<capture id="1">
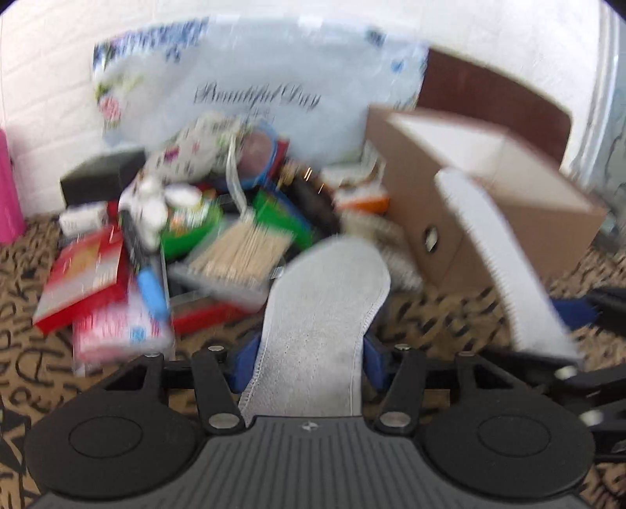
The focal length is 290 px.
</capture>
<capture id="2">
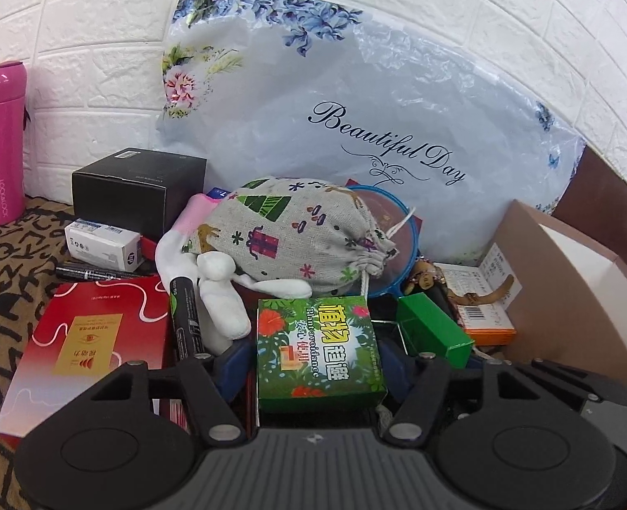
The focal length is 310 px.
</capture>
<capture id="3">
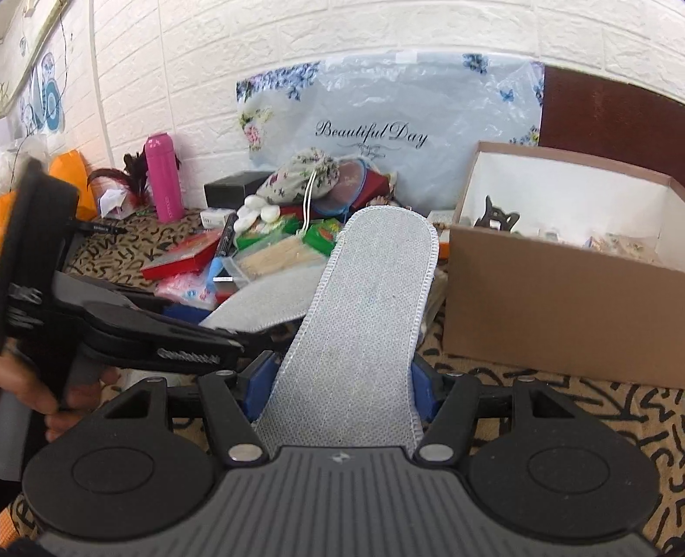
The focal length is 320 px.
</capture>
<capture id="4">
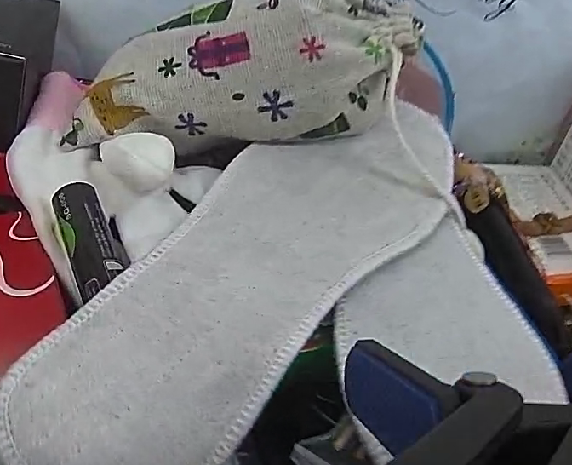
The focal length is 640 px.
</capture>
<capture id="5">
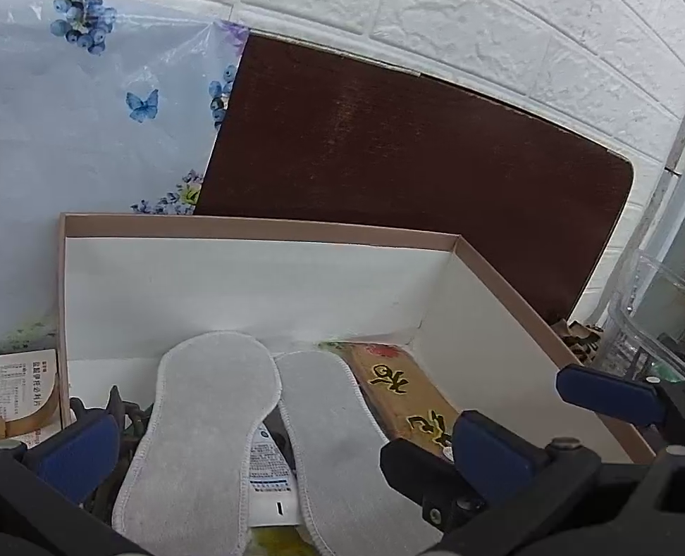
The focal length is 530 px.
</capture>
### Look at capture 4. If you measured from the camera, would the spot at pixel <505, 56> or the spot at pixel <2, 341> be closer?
the spot at pixel <2, 341>

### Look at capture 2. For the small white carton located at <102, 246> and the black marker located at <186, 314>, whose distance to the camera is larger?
the small white carton

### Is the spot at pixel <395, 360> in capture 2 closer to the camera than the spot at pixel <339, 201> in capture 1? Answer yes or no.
yes

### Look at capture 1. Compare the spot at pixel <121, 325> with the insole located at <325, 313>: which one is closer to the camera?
the insole located at <325, 313>

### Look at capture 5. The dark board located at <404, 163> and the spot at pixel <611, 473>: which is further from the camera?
the dark board located at <404, 163>

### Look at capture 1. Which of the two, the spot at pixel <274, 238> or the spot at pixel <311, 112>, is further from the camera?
the spot at pixel <311, 112>

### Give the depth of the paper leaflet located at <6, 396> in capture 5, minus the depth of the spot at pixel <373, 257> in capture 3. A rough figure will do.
11 centimetres

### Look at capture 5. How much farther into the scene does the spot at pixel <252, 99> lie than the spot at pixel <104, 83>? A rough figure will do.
5 centimetres

